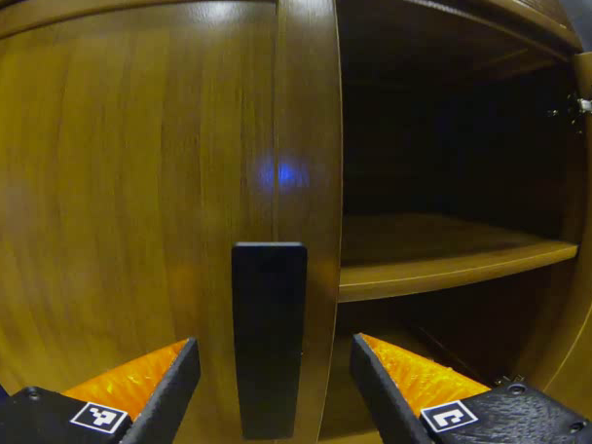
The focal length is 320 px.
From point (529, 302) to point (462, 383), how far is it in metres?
0.272

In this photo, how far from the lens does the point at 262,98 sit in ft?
0.432

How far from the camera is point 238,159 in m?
0.136

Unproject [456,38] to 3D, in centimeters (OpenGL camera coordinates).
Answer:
(14.2, 17.6, -19.8)

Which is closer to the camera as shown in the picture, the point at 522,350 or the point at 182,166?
the point at 182,166

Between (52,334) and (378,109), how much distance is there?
52.2 cm

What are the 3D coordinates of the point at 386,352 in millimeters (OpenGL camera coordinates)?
(40, -66, -123)

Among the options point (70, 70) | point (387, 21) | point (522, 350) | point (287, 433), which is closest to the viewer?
point (70, 70)

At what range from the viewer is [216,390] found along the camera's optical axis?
0.528ft

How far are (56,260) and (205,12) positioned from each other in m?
0.164

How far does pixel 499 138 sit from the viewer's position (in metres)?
0.312

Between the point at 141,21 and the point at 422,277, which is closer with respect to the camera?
the point at 141,21

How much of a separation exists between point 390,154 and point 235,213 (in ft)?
1.360

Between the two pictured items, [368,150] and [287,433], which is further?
[368,150]

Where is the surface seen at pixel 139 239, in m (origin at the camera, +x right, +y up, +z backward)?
(-0.074, -0.010, -0.134)

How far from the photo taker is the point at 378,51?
261 millimetres

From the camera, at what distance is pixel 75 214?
0.411ft

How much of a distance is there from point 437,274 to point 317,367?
9.3cm

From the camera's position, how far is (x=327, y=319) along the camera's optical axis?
0.159 m

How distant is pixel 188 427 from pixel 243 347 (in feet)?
0.393

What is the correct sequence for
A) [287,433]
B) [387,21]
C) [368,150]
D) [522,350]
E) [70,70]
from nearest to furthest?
1. [70,70]
2. [287,433]
3. [387,21]
4. [522,350]
5. [368,150]

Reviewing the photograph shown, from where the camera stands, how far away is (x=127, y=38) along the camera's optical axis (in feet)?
0.364

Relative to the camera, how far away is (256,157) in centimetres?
13.7
